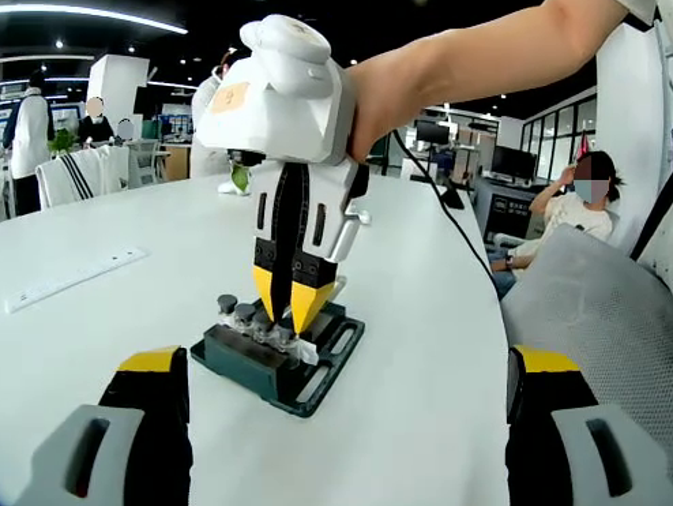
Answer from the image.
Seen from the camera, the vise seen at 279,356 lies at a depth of 8.5 in.
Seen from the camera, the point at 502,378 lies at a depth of 10.0 in.
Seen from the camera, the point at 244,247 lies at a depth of 20.4 in.
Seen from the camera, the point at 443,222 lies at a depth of 33.4 in.
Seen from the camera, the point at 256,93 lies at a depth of 5.2 in.
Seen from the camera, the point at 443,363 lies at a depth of 11.0 in.
